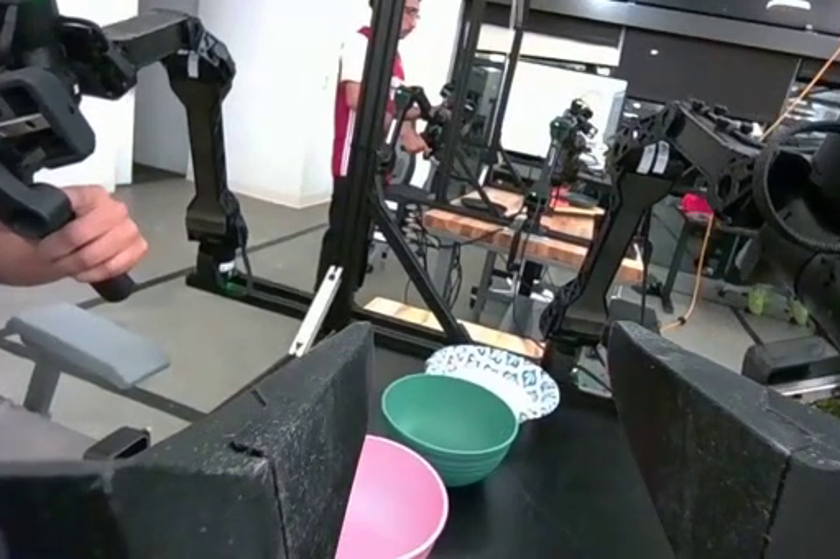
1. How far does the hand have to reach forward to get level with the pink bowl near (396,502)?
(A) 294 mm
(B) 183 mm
A
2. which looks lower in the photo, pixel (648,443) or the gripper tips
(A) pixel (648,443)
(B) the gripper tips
A
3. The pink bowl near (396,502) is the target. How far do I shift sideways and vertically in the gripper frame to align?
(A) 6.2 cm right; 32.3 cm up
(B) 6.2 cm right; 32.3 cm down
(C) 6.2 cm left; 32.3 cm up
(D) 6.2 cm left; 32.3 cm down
D
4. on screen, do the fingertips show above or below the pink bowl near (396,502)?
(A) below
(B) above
B
